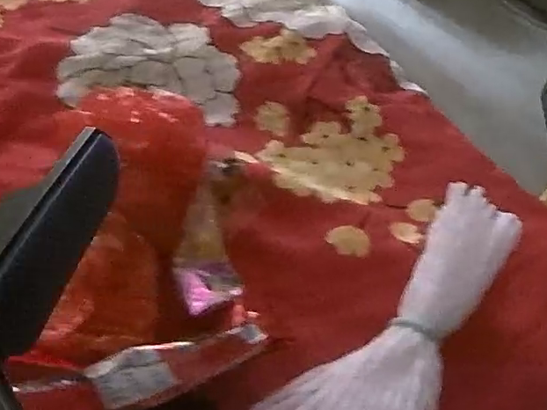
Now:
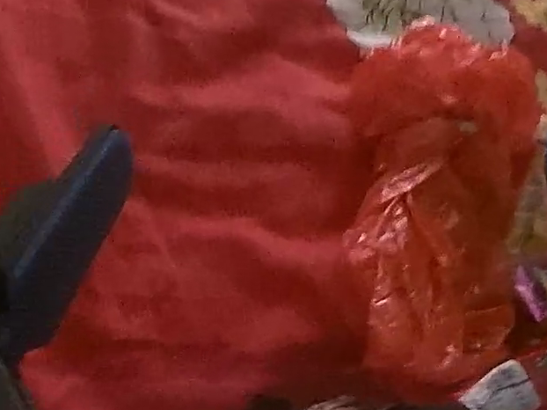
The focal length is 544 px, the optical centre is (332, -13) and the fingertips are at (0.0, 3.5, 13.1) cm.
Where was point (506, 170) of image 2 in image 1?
[162, 196]
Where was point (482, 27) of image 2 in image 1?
[205, 79]
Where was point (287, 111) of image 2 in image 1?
[14, 179]
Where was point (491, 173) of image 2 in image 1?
[144, 200]
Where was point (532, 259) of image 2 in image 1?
[201, 265]
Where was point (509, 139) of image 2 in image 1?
[170, 171]
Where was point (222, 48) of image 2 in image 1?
out of view
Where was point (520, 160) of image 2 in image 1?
[184, 186]
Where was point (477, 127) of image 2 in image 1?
[130, 167]
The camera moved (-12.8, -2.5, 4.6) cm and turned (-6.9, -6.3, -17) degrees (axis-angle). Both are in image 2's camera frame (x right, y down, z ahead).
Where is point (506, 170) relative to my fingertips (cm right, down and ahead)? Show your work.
In image 1: (162, 196)
Lens distortion: too large to triangulate
Depth by eye: about 17.8 cm
Right of the camera: about 6.2 cm
Down from the camera: about 6.5 cm
From the fingertips = (right, down, depth) - fingertips = (6.2, 6.5, 17.8) - (0.0, 3.5, 13.1) = (6.2, 3.0, 4.7) cm
Between the fingers? no
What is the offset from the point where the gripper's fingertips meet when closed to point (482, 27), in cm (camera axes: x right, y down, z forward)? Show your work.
In image 1: (205, 79)
Lens distortion: small
With the camera's turn undone = (205, 79) rotated by (6.9, 6.3, 17) degrees = (256, -19)
Shift in x = 256 - 482 = -226 px
Pixels from centre = 256 - 332 = -76 px
Depth = (focal length * move right - pixels from centre * move ahead) / shift = (544 * (-12.8) - (-76) * 4.6) / (-226) = (-6963.2 - (-349.6)) / (-226) = -6613.6 / (-226) = 29.3 cm
Right of the camera: about 8.3 cm
Down from the camera: about 2.2 cm
From the fingertips = (right, down, depth) - fingertips = (8.3, 2.2, 29.3) - (0.0, 3.5, 13.1) = (8.3, -1.3, 16.2) cm
Between the fingers? no
